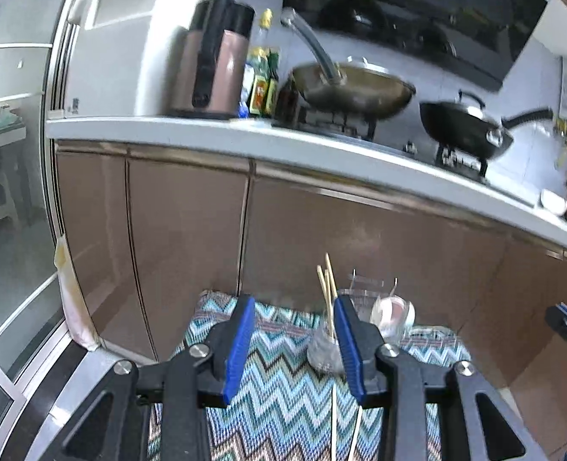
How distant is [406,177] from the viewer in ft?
1.283

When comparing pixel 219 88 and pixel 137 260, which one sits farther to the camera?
pixel 137 260

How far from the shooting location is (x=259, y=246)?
1.591 feet

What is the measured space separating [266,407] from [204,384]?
0.334 meters

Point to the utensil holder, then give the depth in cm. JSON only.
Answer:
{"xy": [326, 354], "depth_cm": 37.5}

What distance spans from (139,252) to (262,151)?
1.185 feet

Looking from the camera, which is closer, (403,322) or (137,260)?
(403,322)

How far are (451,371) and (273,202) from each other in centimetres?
40.1

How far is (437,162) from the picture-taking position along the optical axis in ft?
2.134

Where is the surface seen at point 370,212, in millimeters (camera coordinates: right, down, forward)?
(149, -30, 431)

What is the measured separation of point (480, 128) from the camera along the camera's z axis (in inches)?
19.15

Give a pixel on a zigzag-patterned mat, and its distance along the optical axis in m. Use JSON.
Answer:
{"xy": [281, 414], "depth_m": 0.315}

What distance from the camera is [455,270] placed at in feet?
1.519

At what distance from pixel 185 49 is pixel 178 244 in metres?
0.391

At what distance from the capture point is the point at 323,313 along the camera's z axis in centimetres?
53.0

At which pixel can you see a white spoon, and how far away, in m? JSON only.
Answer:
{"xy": [392, 311], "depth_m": 0.351}

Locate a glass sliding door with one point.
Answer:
(4, 243)

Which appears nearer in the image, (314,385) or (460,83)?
(314,385)

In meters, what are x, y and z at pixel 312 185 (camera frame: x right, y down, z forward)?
(0.048, -0.074, 0.424)

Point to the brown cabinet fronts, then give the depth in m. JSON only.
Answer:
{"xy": [187, 234], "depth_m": 0.492}

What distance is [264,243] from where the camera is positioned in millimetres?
481

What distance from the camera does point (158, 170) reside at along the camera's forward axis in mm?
441
